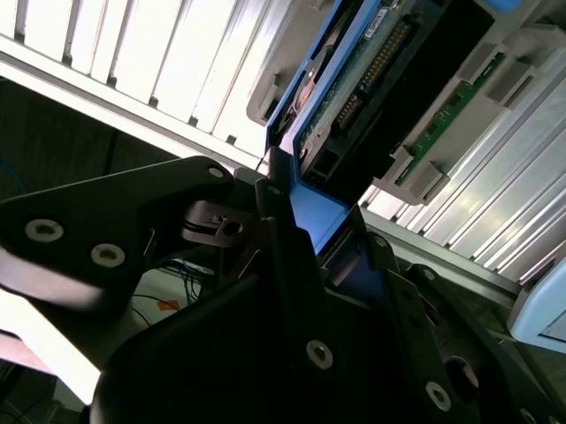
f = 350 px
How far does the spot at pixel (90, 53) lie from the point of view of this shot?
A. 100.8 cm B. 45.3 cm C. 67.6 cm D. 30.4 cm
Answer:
D
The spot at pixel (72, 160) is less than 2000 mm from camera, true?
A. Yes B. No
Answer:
A
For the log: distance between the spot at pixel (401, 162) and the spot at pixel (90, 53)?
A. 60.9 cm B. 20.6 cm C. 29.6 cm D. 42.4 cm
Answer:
C
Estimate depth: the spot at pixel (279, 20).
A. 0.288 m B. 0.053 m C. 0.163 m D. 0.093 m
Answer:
A
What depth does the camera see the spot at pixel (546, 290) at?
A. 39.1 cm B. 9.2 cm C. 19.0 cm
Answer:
A
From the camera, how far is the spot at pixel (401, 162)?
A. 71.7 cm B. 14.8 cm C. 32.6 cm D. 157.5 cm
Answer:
C
